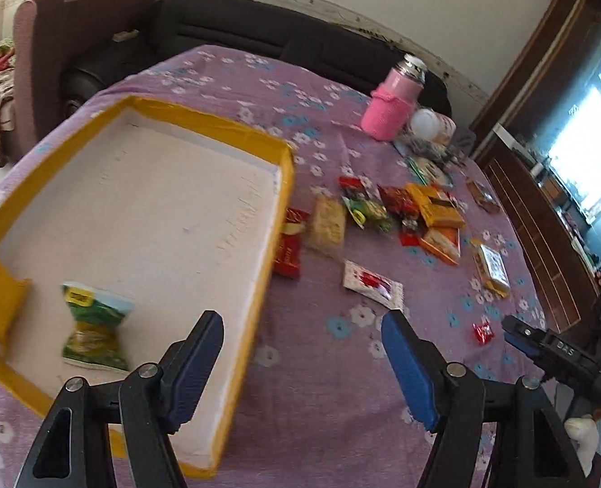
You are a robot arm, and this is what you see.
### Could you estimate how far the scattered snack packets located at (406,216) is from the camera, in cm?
34.9 centimeters

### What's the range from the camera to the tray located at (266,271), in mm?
193 millimeters

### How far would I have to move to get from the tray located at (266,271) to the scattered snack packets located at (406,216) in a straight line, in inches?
9.2 inches

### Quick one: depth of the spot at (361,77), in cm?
130.2 centimeters

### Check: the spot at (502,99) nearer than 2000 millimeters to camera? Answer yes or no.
yes

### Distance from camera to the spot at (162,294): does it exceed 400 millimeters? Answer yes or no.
no

